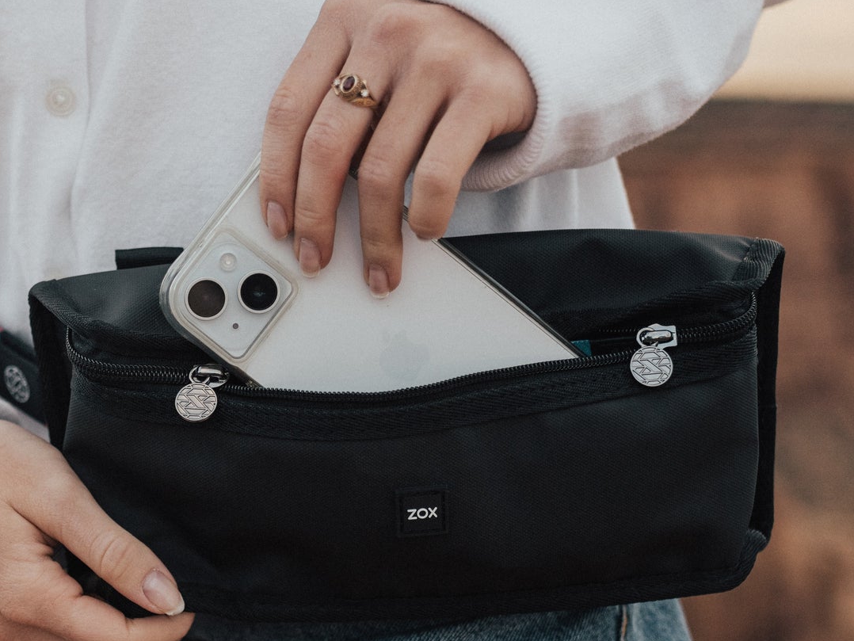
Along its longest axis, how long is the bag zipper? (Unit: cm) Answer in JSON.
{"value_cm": 22}
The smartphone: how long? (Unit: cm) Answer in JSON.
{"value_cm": 14}
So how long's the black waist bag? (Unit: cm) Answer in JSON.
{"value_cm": 23}
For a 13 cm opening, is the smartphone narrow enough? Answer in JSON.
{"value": true}
